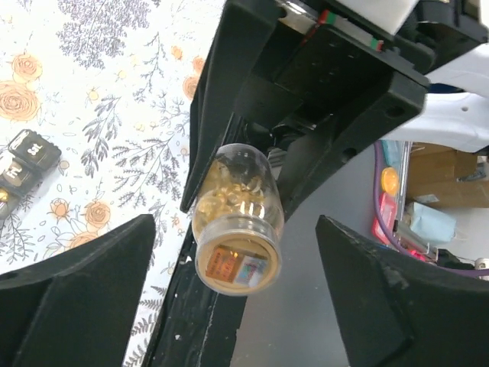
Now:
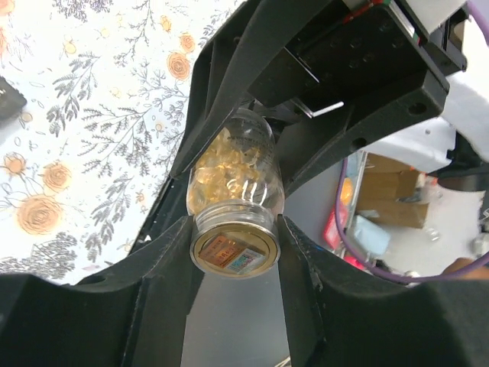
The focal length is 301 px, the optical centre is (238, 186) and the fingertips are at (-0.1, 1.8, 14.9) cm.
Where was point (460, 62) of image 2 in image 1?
[478, 34]
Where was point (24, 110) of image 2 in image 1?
[61, 159]
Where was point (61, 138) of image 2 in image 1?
[96, 177]
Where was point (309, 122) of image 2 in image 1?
[309, 135]
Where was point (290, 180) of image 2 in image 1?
[289, 199]
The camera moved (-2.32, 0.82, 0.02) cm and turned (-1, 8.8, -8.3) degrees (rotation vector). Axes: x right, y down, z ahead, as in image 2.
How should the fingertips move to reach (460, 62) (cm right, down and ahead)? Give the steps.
In image 1: (478, 34)
Lens distortion: small
With the camera's turn undone = (478, 34) rotated by (1, -8.8, 8.3) degrees = (429, 73)
Parallax in x = 429 - 460 = -31 px
Pixels from centre = 429 - 238 = 191 px
Depth = (focal length * move right - pixels from centre * move ahead) / parallax = (301 * (-2.32) - 191 * 0.02) / (-31) = (-698.32 - 3.82) / (-31) = -702.14 / (-31) = 22.6 cm
Right of the camera ~ 16.9 cm
Down from the camera ~ -9.5 cm
Offset = (right, down, depth) - fingertips = (16.9, -9.5, 22.6) - (-0.1, 1.8, 14.9) = (17.0, -11.3, 7.7) cm
Would the fingertips close on that exact spot? no
